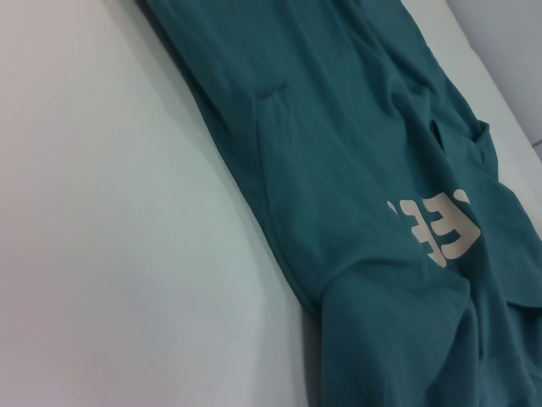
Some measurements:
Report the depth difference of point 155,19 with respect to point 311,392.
by 5.2 centimetres
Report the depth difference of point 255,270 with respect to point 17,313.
by 8.1 centimetres
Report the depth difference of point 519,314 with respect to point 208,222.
by 21.0 centimetres
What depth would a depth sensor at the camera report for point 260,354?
About 20.7 centimetres.
